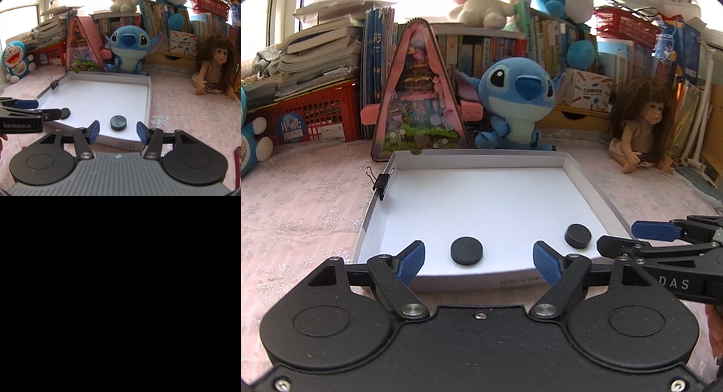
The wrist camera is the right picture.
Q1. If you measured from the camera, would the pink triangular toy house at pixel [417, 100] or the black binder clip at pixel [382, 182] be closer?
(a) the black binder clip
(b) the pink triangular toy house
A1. a

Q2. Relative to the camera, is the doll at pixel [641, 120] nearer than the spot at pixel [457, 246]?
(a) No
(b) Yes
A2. a

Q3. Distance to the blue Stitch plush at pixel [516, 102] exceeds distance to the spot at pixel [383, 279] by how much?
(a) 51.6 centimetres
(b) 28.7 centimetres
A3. b

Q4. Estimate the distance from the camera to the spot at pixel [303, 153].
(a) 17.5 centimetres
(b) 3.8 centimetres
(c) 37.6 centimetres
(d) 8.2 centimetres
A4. c

